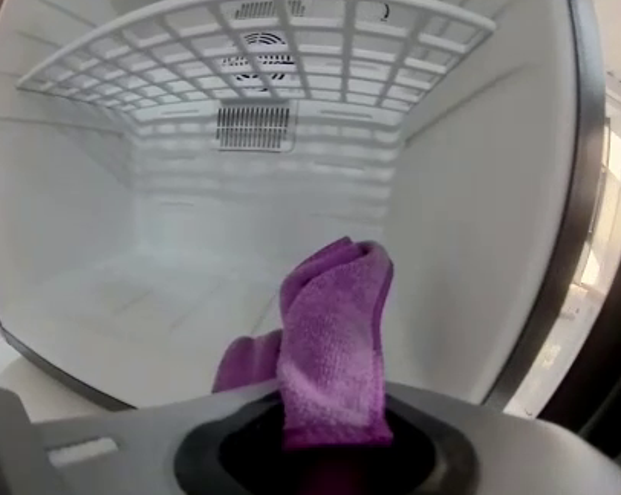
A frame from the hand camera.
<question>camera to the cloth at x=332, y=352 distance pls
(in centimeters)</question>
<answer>Approximately 7 cm.</answer>
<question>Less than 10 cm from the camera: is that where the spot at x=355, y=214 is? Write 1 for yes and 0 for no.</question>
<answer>0</answer>
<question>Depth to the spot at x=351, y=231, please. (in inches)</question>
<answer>I'd say 10 in.</answer>
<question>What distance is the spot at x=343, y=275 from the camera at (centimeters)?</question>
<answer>Looks like 9 cm.</answer>
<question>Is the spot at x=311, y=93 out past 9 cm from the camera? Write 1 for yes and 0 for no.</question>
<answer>1</answer>
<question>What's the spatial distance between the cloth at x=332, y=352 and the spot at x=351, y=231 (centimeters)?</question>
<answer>roughly 20 cm</answer>
